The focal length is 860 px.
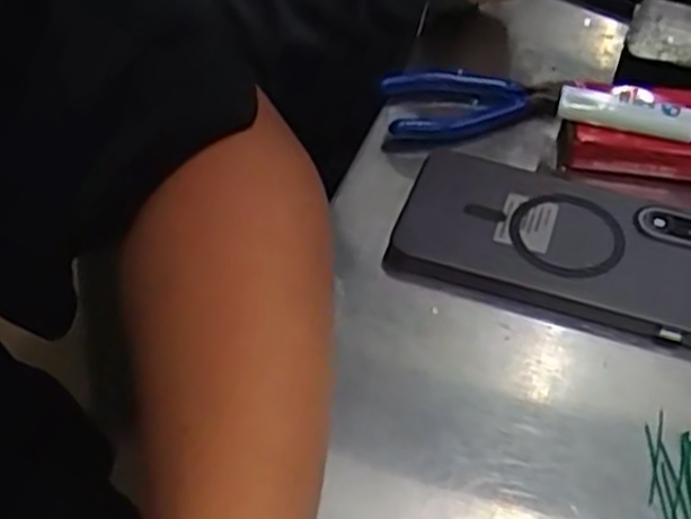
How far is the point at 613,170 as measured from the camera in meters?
0.445

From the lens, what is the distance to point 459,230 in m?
0.403

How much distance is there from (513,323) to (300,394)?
0.144 meters

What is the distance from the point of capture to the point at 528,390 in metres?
0.356

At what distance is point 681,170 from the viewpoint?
17.30 inches

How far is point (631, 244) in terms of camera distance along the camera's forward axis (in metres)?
0.396

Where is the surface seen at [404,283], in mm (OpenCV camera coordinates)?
(27, 11, 399)

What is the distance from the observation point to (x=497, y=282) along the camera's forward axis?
38.5 cm

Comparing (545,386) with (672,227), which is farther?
(672,227)

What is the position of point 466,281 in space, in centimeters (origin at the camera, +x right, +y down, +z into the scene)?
(5.5, 1.0, 39.0)

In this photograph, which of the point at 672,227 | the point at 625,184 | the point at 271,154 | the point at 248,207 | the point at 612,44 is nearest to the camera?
the point at 248,207

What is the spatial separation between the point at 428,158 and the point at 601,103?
0.305 feet

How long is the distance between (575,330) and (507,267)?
4.1 centimetres

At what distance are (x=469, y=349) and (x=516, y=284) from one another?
0.129 ft

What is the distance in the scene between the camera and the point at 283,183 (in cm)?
33.8

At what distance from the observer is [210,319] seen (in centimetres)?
27.9

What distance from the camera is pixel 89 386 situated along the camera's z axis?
31.8cm

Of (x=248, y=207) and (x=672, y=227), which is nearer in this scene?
(x=248, y=207)

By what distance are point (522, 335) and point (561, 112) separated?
0.137m

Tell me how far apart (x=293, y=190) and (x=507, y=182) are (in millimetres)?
136

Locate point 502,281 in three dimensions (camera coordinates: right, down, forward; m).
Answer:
(0.070, 0.010, 0.384)

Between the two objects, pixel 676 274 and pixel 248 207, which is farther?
pixel 676 274

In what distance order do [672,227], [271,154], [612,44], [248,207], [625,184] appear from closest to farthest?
[248,207], [271,154], [672,227], [625,184], [612,44]
